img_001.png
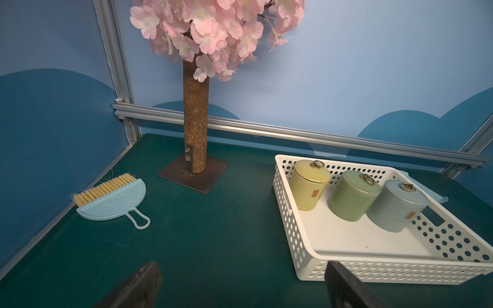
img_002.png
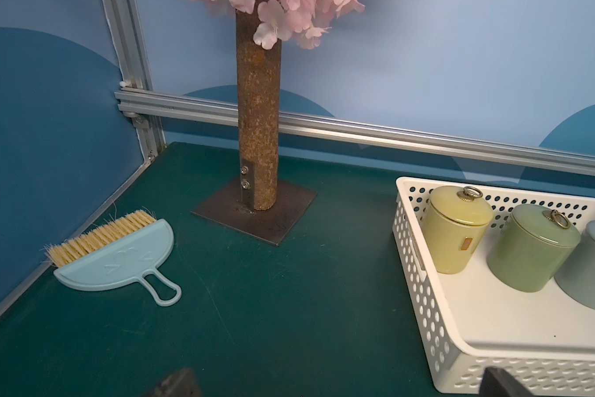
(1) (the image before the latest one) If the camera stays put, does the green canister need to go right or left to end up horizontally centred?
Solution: Left.
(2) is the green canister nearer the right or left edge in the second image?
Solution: Right.
